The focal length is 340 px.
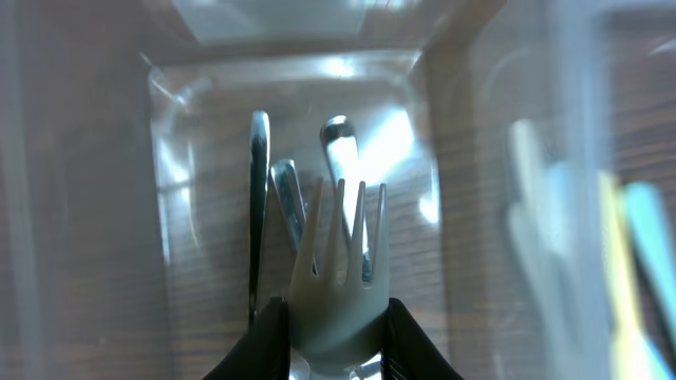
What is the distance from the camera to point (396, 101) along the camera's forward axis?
207 millimetres

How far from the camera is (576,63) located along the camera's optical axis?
0.213m

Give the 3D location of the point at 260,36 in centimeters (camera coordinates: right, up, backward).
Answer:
(-4.5, 8.9, -19.6)

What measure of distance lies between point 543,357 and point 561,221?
8.6cm

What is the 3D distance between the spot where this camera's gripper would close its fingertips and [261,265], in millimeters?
118

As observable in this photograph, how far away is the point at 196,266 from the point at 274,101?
0.352 ft

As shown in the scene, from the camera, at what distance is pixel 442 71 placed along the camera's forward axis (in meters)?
0.206

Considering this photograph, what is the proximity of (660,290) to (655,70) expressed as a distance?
0.140 m

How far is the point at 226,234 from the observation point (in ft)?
0.663

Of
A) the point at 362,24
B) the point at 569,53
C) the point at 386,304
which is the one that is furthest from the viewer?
the point at 569,53

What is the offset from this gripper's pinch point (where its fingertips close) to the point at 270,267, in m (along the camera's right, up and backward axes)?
(-0.040, -0.012, -0.109)

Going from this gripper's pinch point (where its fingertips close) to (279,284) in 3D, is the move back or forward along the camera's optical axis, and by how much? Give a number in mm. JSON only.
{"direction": "forward", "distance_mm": 109}

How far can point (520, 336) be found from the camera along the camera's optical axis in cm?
21.2

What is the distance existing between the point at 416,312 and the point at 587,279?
4.08 inches

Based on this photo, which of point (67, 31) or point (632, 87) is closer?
point (67, 31)

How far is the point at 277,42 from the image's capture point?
196mm

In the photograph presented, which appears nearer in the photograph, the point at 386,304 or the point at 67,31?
the point at 386,304

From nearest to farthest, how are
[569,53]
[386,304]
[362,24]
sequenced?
[386,304] < [362,24] < [569,53]

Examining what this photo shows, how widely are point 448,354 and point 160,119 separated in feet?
0.733

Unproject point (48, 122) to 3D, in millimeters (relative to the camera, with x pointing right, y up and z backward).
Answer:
(-168, 39, -196)

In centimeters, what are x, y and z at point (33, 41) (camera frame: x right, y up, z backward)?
(-17.6, 8.6, -19.5)

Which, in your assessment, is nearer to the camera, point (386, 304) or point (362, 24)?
point (386, 304)

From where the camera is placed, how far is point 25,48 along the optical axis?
0.195 m

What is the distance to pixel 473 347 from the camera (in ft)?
0.692

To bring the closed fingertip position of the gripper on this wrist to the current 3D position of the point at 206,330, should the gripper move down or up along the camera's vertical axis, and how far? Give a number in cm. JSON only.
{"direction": "down", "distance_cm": 4.9}

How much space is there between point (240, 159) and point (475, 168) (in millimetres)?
142

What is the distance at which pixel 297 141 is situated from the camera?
0.204m
